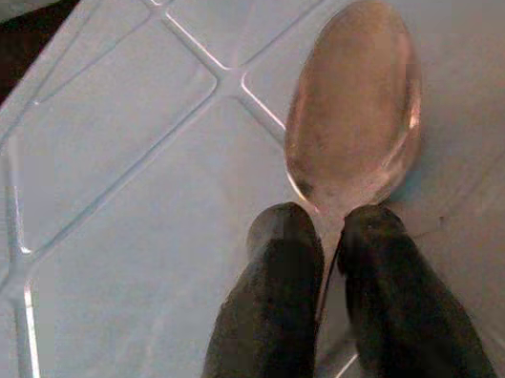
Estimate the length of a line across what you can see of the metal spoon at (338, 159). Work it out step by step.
Physical span ~ 3.6 cm
Opposite edges: (286, 158), (412, 162)
Span in pixels = sqrt((412 - 286)**2 + (162 - 158)**2) = 126 px
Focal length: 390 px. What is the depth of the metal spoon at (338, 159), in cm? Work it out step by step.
Distance from the camera = focal length * physical span / span in pixels = 390 * 3.6 / 126 = 11.1 cm
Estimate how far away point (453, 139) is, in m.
0.108
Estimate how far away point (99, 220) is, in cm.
13.7
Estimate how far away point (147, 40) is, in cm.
18.0
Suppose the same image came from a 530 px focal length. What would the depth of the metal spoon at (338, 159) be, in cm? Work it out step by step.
Distance from the camera = focal length * physical span / span in pixels = 530 * 3.6 / 126 = 15.1 cm
